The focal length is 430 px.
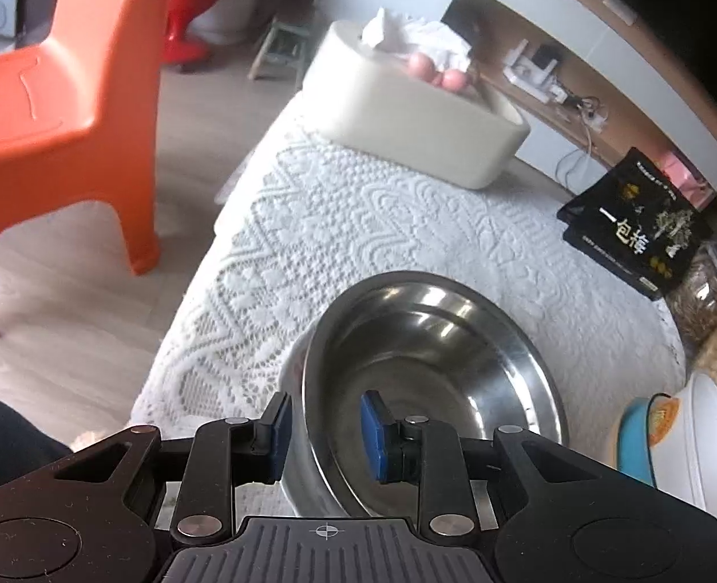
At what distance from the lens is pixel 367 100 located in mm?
374

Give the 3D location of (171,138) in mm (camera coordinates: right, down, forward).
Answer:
(-450, -377, 925)

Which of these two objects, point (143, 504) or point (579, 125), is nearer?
point (143, 504)

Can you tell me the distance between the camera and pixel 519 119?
440mm

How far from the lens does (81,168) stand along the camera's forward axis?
44.7 cm

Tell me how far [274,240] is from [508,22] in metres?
1.812

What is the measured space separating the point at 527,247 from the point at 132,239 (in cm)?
58.2

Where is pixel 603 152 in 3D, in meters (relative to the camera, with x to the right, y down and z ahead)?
(1.192, -0.663, 1.740)

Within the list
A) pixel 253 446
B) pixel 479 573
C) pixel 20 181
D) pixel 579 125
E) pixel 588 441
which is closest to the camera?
pixel 479 573

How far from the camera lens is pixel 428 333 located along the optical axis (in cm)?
27.6

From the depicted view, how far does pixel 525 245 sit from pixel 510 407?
257 mm

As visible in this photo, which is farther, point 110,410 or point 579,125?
point 579,125

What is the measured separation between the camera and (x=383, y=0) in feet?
4.205

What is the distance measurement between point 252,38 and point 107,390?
1.398 m

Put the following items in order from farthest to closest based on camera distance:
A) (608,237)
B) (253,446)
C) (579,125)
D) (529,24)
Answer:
(579,125), (529,24), (608,237), (253,446)

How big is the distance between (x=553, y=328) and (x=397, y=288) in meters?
0.233

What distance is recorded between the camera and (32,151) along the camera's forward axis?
376mm

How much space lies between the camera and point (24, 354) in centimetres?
50.7

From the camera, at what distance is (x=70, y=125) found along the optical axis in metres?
0.418

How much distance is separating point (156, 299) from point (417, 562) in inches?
28.09

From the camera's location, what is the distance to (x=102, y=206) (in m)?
0.720

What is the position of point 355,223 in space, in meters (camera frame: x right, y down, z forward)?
(-0.002, -0.058, 0.358)

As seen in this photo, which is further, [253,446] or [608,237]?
[608,237]
